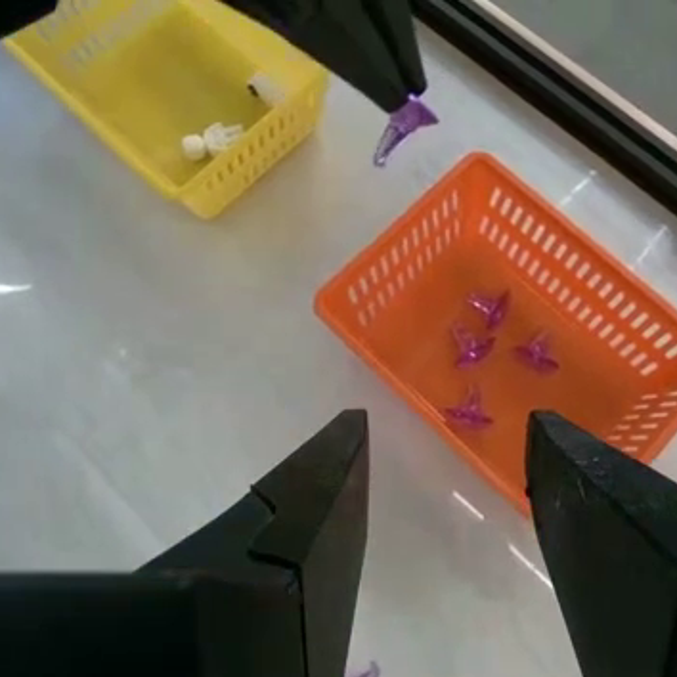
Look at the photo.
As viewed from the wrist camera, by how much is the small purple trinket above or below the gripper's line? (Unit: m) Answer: Up 0.050 m
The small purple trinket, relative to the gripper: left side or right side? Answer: Left
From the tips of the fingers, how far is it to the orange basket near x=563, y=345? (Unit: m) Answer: 0.228 m
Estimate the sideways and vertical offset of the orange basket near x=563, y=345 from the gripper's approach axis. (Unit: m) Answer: Right 0.072 m, then down 0.059 m
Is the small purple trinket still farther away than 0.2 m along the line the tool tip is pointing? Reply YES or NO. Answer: NO
